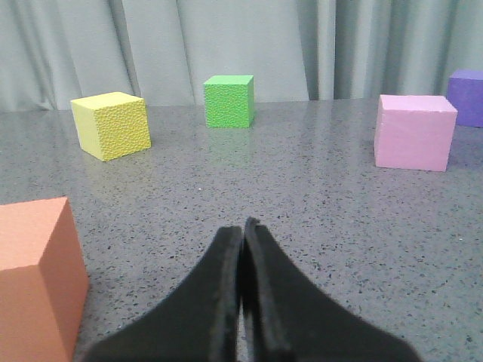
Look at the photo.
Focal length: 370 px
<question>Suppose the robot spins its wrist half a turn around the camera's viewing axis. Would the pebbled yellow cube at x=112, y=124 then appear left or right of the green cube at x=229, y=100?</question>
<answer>right</answer>
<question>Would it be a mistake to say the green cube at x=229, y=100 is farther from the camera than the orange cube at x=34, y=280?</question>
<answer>no</answer>
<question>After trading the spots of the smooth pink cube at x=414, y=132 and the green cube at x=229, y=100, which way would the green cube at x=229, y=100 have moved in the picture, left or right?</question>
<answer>right</answer>
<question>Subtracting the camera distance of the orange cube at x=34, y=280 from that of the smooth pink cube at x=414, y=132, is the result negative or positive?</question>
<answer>positive</answer>
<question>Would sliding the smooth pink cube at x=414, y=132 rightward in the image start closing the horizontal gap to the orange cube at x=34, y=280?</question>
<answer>no</answer>
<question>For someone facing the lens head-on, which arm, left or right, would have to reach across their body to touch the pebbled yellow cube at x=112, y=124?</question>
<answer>left</answer>
